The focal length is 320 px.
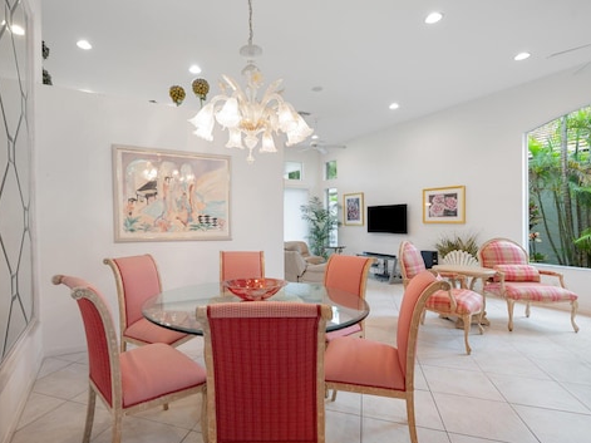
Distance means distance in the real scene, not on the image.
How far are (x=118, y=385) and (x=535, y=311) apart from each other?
16.6 feet

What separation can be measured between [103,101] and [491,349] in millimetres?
4320

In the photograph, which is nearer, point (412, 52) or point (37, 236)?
point (37, 236)

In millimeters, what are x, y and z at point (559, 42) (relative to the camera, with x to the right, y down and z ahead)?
(2863, -1985, 3893)

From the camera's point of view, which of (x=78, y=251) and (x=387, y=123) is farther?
(x=387, y=123)

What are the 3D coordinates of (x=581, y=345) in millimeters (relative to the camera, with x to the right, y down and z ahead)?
(2686, 1183, 3426)

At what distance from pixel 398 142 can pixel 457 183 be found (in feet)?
4.95

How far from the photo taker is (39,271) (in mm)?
2473

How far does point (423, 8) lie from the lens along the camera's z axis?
3.06 metres

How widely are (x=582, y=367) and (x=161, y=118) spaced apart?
4295 millimetres

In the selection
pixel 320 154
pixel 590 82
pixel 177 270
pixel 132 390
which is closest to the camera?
pixel 132 390

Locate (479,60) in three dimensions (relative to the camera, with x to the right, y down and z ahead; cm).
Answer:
(223, -198, 422)

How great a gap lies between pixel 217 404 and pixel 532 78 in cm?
586

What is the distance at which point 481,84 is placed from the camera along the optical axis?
503 centimetres

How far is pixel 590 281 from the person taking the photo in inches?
181

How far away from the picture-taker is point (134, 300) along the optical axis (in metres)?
2.23

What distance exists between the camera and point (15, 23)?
6.25ft

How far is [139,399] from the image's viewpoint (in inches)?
53.3

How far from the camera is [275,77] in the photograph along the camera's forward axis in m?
4.34

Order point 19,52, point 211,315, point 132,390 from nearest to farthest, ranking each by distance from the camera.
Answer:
1. point 211,315
2. point 132,390
3. point 19,52

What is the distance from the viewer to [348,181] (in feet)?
26.4

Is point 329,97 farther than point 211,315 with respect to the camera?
Yes

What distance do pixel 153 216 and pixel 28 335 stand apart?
4.55 ft
